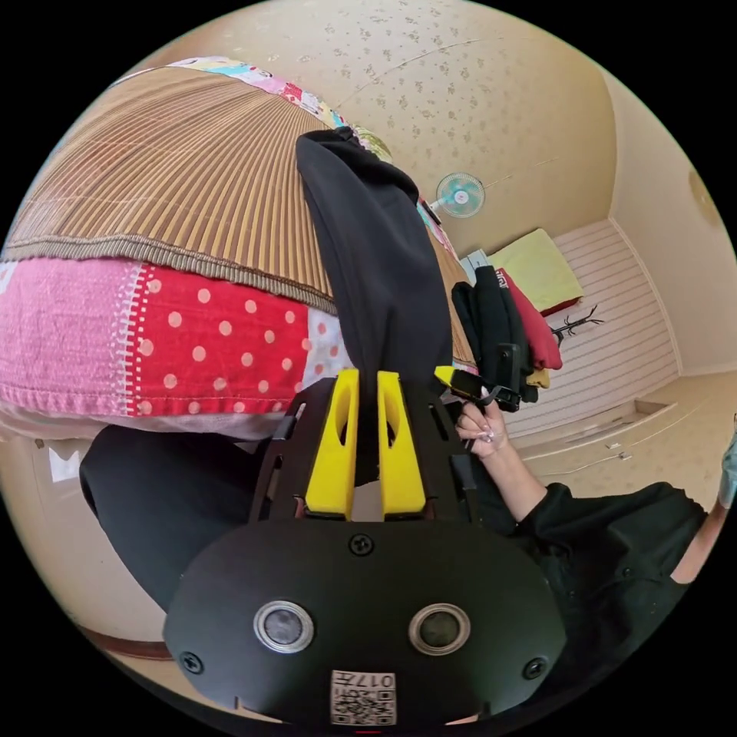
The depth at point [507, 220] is 1948 millimetres.
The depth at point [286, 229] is 209 millimetres.
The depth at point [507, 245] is 2352 millimetres.
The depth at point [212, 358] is 140 millimetres.
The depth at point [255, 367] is 171 millimetres.
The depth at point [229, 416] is 174 millimetres.
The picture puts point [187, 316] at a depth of 121 millimetres.
